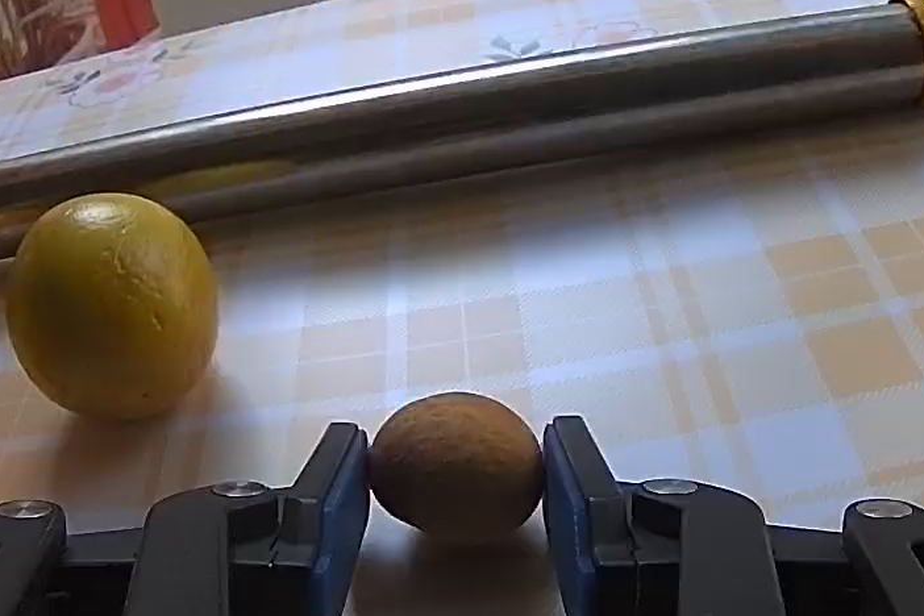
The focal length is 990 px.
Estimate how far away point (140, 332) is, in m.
0.183
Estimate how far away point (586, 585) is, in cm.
9.7
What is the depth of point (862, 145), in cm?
23.6
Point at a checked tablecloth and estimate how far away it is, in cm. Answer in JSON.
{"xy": [897, 296], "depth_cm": 19.0}
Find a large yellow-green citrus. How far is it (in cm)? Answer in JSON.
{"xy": [113, 306], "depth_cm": 18.2}
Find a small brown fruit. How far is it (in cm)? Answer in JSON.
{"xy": [456, 467], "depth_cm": 13.4}
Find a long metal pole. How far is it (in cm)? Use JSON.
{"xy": [370, 119], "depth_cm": 24.4}
